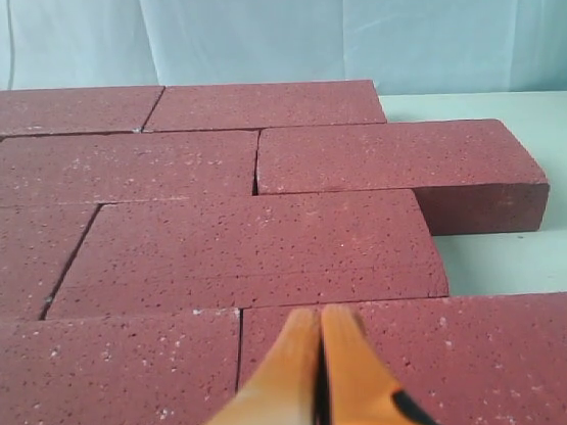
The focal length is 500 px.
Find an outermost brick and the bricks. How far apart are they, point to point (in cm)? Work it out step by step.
Outermost brick: at (404, 160), depth ≈ 42.7 cm
Bricks: at (246, 247), depth ≈ 33.6 cm
Gap across the image ≈ 13.7 cm
Depth gap = 42.7 - 33.6 = 9.1 cm
Total distance = √(gap across the image² + depth gap²) = √(13.7² + 9.1²) = 16.4 cm
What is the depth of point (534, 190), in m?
0.400
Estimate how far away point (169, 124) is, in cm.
49.4
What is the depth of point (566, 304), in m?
0.289
